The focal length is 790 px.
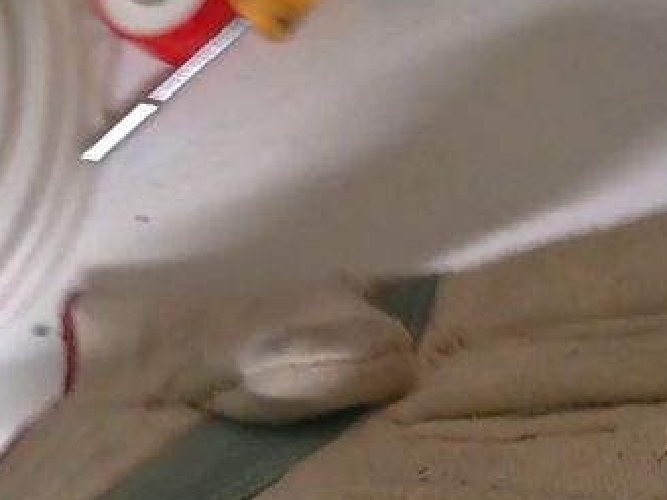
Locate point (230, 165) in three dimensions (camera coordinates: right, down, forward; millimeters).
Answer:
(-36, -29, 280)

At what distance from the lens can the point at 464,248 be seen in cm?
24.7

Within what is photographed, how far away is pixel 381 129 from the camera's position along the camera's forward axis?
0.863 ft

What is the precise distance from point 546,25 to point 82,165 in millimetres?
166

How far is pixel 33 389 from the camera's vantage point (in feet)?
0.962

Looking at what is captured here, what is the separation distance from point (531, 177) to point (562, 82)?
30mm

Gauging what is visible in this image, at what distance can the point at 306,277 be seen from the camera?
26.3cm

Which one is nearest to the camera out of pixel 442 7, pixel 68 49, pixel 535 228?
pixel 535 228

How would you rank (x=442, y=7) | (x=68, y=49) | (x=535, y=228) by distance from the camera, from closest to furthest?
1. (x=535, y=228)
2. (x=442, y=7)
3. (x=68, y=49)

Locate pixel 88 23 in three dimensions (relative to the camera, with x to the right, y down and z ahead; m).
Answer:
(-0.088, -0.081, 0.292)

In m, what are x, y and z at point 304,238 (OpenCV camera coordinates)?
(-0.010, -0.003, 0.266)

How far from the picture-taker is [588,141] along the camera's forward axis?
0.787 feet

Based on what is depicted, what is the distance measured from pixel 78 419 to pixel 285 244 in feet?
0.318

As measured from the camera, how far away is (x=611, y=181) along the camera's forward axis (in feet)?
0.772

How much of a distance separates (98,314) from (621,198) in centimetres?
18.2

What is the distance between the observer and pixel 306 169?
27.0 centimetres

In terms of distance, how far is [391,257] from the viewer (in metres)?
0.254

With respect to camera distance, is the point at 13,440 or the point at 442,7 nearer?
the point at 442,7

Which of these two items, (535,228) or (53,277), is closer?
(535,228)

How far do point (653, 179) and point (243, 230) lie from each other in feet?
0.433

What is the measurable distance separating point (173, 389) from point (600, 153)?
15.4 cm

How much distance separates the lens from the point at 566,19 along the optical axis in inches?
9.77
